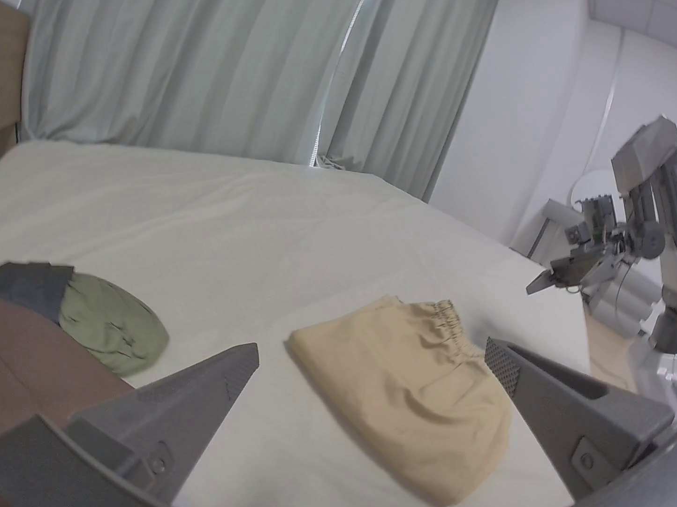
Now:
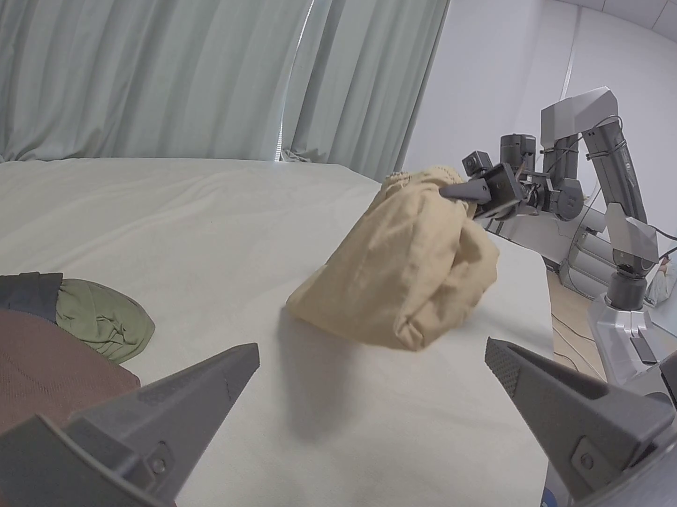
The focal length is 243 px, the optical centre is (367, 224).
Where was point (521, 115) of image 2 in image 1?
[562, 134]
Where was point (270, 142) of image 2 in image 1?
[307, 146]
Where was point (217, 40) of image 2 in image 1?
[260, 39]
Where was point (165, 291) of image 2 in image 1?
[184, 299]
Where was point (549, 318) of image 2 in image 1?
[584, 354]
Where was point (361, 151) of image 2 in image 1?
[396, 161]
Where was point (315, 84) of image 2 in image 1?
[356, 91]
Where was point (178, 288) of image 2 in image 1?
[199, 297]
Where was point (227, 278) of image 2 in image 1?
[254, 290]
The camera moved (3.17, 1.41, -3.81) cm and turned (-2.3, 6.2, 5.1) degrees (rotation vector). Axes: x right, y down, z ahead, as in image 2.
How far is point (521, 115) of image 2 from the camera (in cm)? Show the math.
Match in image 1: (562, 134)
Lens distortion: too large to triangulate
Estimated depth ~ 219.4 cm
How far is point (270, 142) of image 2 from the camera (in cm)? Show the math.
Match in image 1: (307, 146)
Lens distortion: small
With the camera's turn undone = (307, 146) rotated by (2.3, -6.2, -5.1) degrees = (270, 139)
Disparity in y = 139 - 142 = -3 px, too small to triangulate
Estimated depth ~ 130.8 cm
